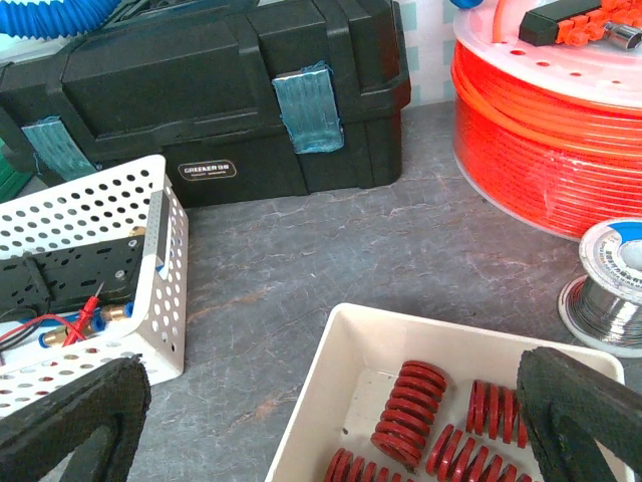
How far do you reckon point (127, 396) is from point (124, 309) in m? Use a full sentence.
The direct distance between point (127, 396) and point (124, 309) works out to 0.288 metres.
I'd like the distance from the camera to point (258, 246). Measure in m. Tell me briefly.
The scene depth at point (258, 246) is 0.381 metres.
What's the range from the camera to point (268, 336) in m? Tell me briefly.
Point (268, 336) sits 0.311 metres from the camera.
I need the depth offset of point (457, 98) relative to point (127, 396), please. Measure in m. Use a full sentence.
The distance from the camera to point (457, 98) exceeds that to point (127, 396) by 0.265 metres.
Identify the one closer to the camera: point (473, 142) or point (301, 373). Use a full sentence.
Of point (473, 142) and point (301, 373), the shallower in depth is point (301, 373).
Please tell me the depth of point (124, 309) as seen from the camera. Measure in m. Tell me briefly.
Point (124, 309) is at a depth of 0.345 metres.
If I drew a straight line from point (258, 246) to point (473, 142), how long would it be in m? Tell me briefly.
The distance separating point (258, 246) and point (473, 142) is roughly 0.220 metres.
